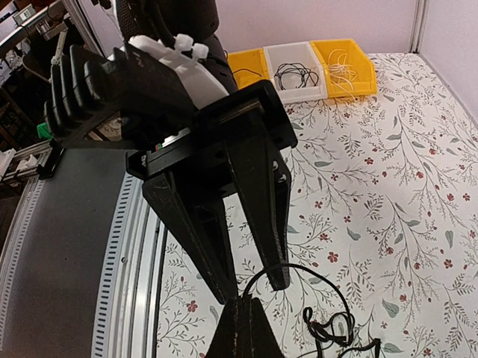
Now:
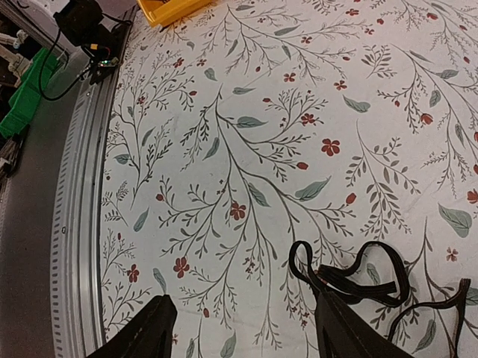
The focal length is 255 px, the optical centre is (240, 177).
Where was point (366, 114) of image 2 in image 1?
[356, 242]
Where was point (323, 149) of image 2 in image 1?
[327, 258]
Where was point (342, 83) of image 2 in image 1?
[348, 218]
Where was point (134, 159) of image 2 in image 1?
hidden
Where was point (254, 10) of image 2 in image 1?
[302, 134]
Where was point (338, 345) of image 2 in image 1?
on the gripper
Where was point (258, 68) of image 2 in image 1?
[299, 191]
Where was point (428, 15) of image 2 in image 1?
[416, 174]
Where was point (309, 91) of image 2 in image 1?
[328, 219]
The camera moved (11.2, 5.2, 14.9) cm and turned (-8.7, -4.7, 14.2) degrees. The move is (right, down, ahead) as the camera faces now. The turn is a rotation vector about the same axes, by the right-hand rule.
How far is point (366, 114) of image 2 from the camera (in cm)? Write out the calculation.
Same point in image 1: (356, 242)
Lens distortion: too large to triangulate
Depth ≈ 20.1 cm
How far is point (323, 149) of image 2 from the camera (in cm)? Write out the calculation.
Same point in image 1: (327, 258)
Lens distortion: too large to triangulate
Depth ≈ 20.6 cm
